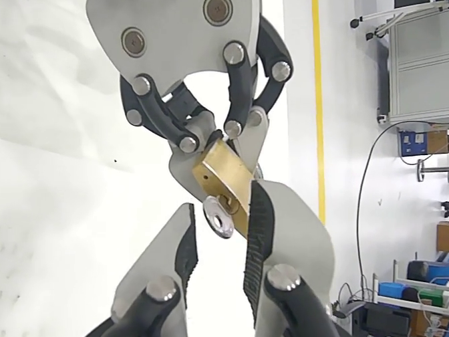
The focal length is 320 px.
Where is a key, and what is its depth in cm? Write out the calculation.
Location: (218, 215)
Edge pixels: (204, 200), (231, 236)
Size in the image = sqrt((231 - 204)^2 + (236 - 200)^2) = 45 px
Physical size ≈ 2.1 cm
Distance = focal length * physical size / size in the image = 320 * 2.1 / 45 = 14.9 cm
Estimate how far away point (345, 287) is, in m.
2.573
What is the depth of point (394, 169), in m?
3.348
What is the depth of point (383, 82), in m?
3.062
